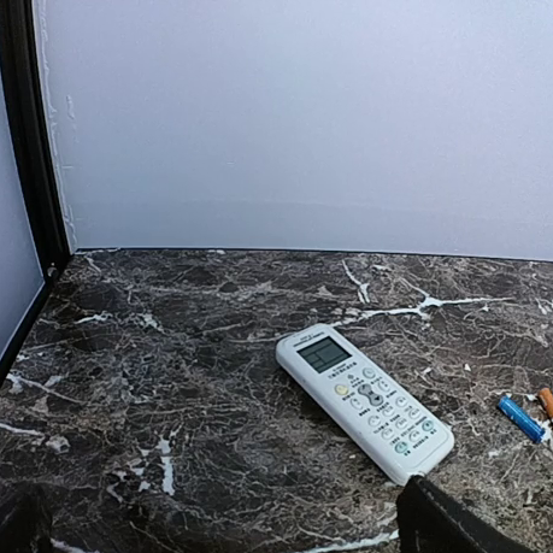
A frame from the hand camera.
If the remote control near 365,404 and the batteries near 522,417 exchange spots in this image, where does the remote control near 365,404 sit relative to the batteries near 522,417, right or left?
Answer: right
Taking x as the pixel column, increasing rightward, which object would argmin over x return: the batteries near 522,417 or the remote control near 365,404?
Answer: the remote control
